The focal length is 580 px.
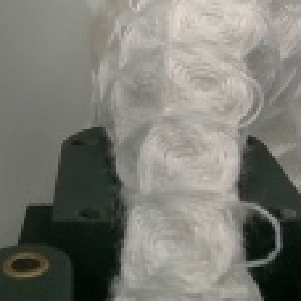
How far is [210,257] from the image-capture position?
0.071 m

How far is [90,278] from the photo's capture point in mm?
79

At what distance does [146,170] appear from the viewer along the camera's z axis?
81mm

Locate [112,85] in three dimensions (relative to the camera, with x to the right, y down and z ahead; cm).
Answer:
(-0.6, -1.1, 9.5)

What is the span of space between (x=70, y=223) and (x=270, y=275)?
0.093ft

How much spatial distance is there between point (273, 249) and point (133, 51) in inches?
1.48

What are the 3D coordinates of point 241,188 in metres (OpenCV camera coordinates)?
(0.013, 0.006, 0.085)

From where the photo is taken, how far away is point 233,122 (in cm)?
8.4

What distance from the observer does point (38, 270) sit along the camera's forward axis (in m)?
0.071

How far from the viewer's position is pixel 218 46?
3.55 inches

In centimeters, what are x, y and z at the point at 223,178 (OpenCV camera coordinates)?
(1.0, 0.4, 7.9)

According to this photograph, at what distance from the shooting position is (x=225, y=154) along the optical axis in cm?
8.1

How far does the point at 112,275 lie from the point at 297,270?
25mm

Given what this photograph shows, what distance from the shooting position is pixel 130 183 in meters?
0.083

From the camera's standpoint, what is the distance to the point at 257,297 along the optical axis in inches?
2.85
